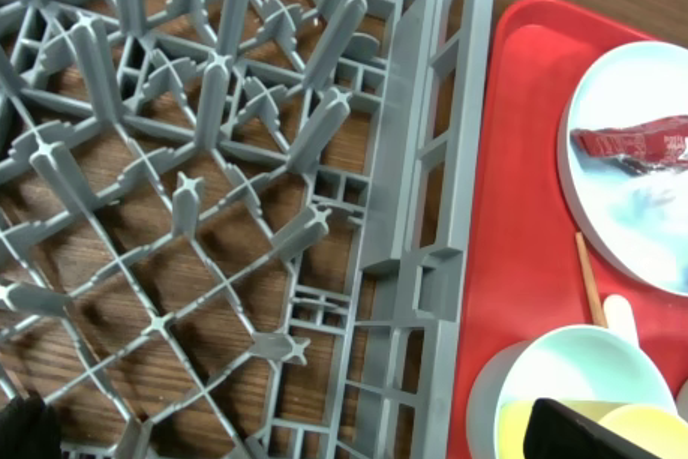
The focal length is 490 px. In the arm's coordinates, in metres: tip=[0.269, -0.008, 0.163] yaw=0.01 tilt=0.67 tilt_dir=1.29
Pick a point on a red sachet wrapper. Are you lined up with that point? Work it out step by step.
Red sachet wrapper: pixel (670, 143)
Spot straight below the gripper: (221, 373)
Offset right in the picture ≈ 0.309 m
Offset up in the picture ≈ 0.156 m
Picture right, in the arm's axes = (cos(yaw), sin(yaw)) = (cos(0.01), sin(0.01)) = (1.000, 0.010)
Picture up, in the arm's axes = (-sin(yaw), cos(yaw)) = (-0.010, 1.000)
Move = offset right × picture right + offset up × picture up = 0.309 × (1.000, 0.010) + 0.156 × (-0.010, 1.000) = (0.307, 0.159) m
Target = tip + move = (0.269, -0.008) + (0.307, 0.159) = (0.576, 0.151) m
Length of the move = √(0.307² + 0.159²) = 0.346 m
Lined up (within 0.02 m)? 0.346 ≥ 0.02, so no
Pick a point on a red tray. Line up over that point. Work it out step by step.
Red tray: pixel (553, 38)
Spot straight below the gripper: (221, 373)
Offset right in the picture ≈ 0.233 m
Offset up in the picture ≈ 0.236 m
Picture right, in the arm's axes = (cos(yaw), sin(yaw)) = (cos(0.01), sin(0.01)) = (1.000, 0.010)
Picture up, in the arm's axes = (-sin(yaw), cos(yaw)) = (-0.010, 1.000)
Move = offset right × picture right + offset up × picture up = 0.233 × (1.000, 0.010) + 0.236 × (-0.010, 1.000) = (0.231, 0.238) m
Target = tip + move = (0.269, -0.008) + (0.231, 0.238) = (0.500, 0.230) m
Length of the move = √(0.231² + 0.238²) = 0.332 m
Lined up already (within 0.02 m)? 0.332 ≥ 0.02, so no
